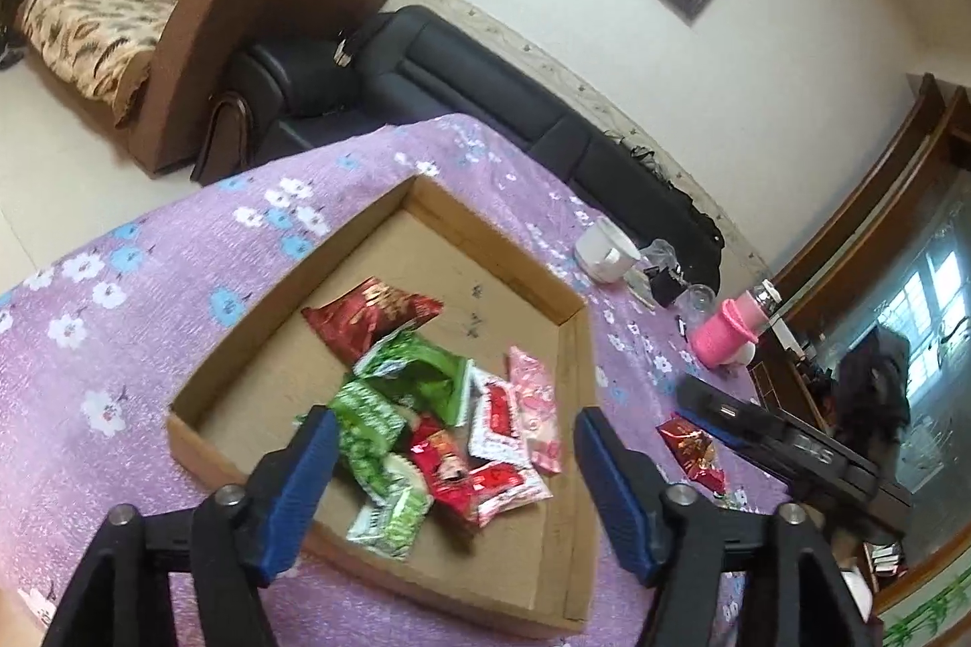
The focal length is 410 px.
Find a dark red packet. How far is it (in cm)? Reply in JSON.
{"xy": [689, 443], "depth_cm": 36.6}
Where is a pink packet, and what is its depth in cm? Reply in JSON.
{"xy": [533, 386], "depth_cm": 27.0}
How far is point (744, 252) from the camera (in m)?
1.673
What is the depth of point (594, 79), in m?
1.498
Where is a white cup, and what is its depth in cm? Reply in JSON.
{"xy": [603, 253], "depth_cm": 50.7}
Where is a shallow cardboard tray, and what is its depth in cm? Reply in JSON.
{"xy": [526, 576], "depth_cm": 18.7}
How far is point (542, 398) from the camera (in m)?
0.265
